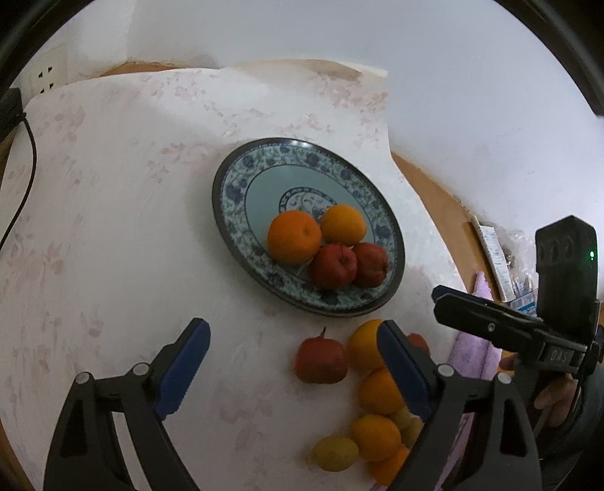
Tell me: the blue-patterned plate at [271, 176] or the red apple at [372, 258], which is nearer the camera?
red apple
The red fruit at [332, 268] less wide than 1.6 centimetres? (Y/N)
N
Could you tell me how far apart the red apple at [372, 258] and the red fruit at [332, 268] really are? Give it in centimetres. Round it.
3
